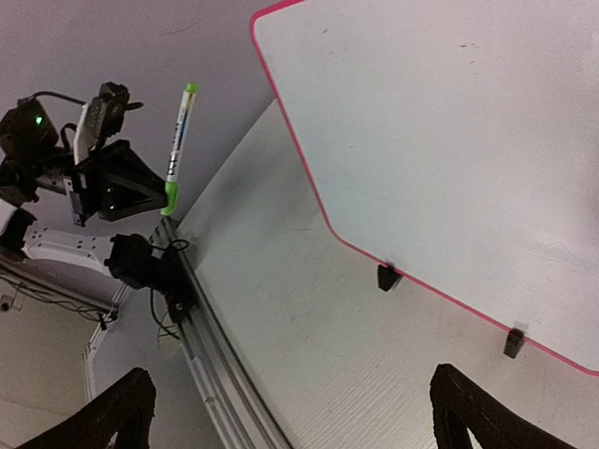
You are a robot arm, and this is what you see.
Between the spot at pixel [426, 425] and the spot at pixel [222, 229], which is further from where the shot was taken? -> I'd go with the spot at pixel [222, 229].
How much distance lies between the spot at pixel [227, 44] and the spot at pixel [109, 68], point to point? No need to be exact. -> The distance is about 26 cm.
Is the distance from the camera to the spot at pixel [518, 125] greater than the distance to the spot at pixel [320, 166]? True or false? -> False
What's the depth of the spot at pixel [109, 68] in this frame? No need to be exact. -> Roughly 54 cm from the viewpoint.
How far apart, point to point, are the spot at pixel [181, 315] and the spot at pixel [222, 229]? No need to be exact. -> Roughly 19 cm.
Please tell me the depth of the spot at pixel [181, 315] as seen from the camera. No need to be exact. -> Roughly 56 cm.
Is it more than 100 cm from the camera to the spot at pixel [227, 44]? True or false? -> False
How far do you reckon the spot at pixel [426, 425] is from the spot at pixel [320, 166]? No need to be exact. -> About 28 cm.
